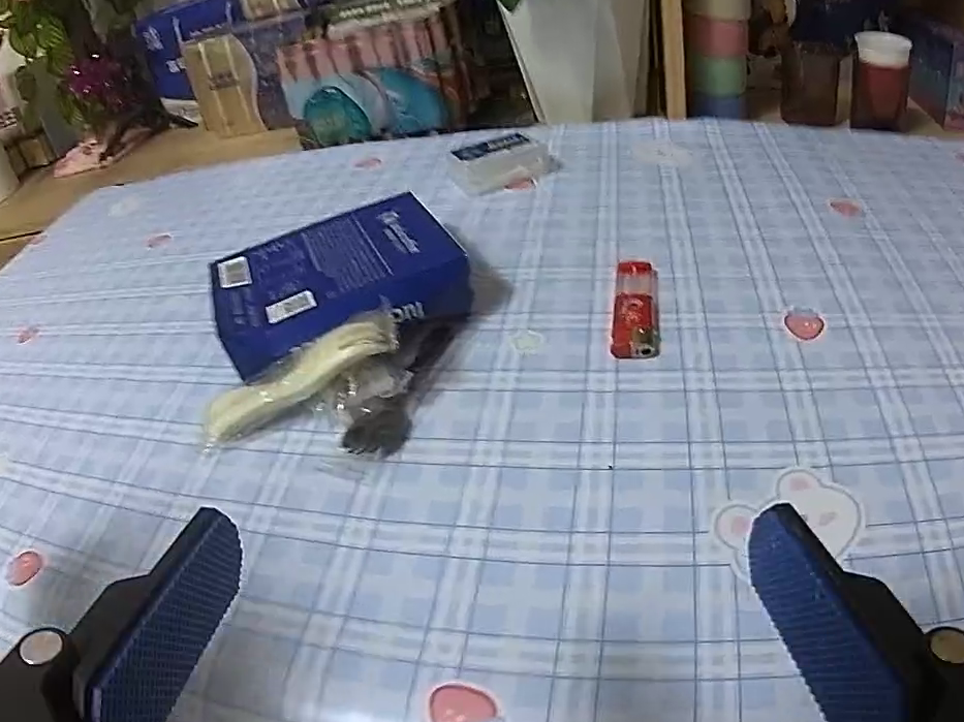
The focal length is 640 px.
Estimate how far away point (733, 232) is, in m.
0.423
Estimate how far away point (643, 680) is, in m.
0.201
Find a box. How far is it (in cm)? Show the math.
Location: (291, 288)
Opposite edges: (215, 320), (459, 246)
Span in the image = sqrt((459 - 215)^2 + (320 - 246)^2) = 255 px
Real span: about 15.1 cm
Depth = focal length * real span / span in the image = 640 * 15.1 / 255 = 37.9 cm
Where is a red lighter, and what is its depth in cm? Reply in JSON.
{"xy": [636, 279], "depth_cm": 38.4}
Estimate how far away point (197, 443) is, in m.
0.329
